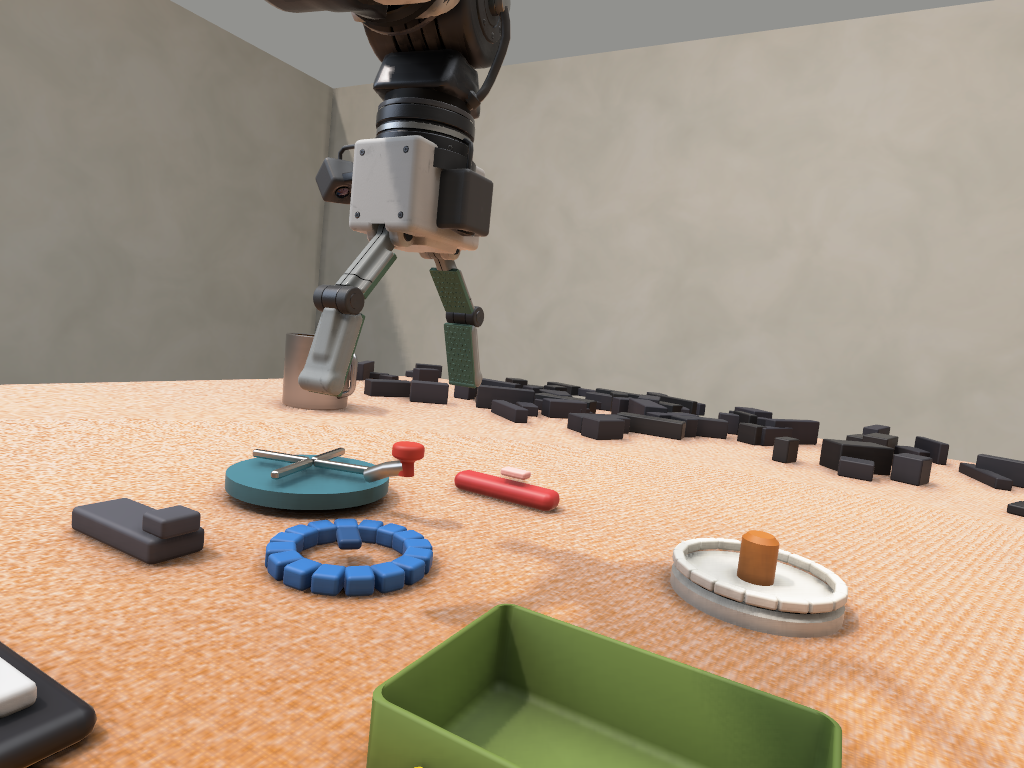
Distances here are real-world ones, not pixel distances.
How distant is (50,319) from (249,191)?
1306mm

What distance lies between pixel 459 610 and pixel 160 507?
295mm

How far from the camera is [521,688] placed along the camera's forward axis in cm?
29.6

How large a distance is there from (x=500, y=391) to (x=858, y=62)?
2414mm

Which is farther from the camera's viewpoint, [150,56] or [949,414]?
[150,56]

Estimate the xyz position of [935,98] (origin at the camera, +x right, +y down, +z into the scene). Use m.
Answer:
(1.730, -1.166, 2.486)

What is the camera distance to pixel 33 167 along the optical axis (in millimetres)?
2685

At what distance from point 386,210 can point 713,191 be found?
9.419 feet

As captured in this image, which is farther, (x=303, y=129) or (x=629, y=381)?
(x=303, y=129)

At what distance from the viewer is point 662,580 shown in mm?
468

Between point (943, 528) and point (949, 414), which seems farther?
point (949, 414)

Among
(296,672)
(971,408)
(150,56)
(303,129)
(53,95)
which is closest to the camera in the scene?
(296,672)

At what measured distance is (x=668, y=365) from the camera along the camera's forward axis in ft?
9.972

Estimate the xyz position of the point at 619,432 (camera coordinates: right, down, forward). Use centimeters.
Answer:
(19.7, 8.9, 111.6)

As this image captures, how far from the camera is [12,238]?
2.653 metres

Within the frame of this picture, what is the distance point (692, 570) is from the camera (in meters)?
0.432

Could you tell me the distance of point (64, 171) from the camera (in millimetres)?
2789

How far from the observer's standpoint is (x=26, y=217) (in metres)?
2.687

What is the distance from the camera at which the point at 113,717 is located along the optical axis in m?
0.255

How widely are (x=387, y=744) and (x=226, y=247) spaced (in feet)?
12.539

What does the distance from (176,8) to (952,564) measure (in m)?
3.932

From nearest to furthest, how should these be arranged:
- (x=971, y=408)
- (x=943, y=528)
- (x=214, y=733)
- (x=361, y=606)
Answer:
(x=214, y=733) → (x=361, y=606) → (x=943, y=528) → (x=971, y=408)

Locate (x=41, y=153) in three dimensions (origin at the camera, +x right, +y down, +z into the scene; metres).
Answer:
(-2.090, -1.024, 2.704)
